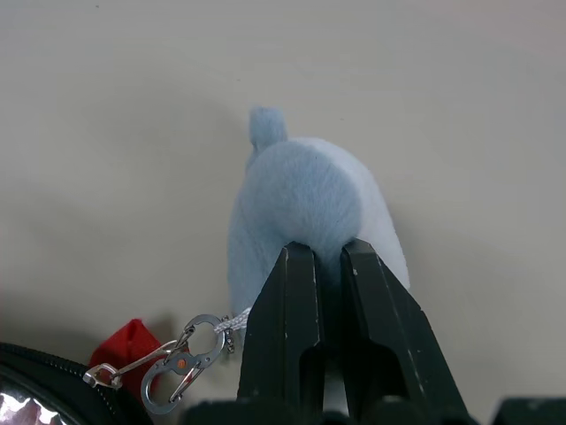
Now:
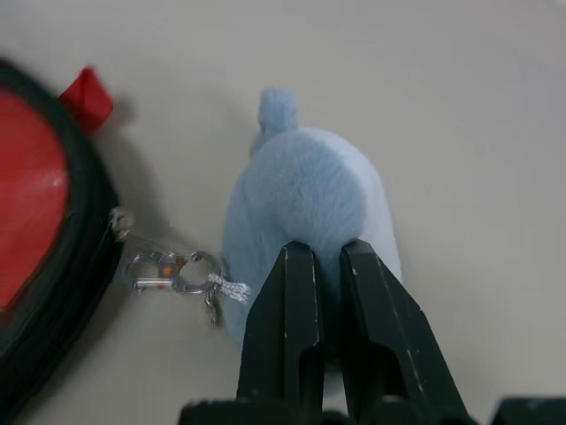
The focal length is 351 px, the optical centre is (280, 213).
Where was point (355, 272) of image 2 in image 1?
on the gripper
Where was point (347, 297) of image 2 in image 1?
on the gripper
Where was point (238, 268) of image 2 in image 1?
moved
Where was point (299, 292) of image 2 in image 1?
on the gripper
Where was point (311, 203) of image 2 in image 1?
moved
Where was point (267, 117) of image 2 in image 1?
moved
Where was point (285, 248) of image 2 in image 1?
on the gripper
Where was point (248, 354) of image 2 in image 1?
on the gripper
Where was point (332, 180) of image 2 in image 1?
moved
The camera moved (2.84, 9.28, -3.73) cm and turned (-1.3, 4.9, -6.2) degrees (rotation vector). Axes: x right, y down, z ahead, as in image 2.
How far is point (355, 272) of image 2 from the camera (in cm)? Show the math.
In image 1: it moves with the camera, so can't triangulate
Depth by eye ≈ 7.3 cm
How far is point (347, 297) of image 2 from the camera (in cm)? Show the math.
In image 1: it moves with the camera, so can't triangulate
Depth by eye ≈ 7.3 cm
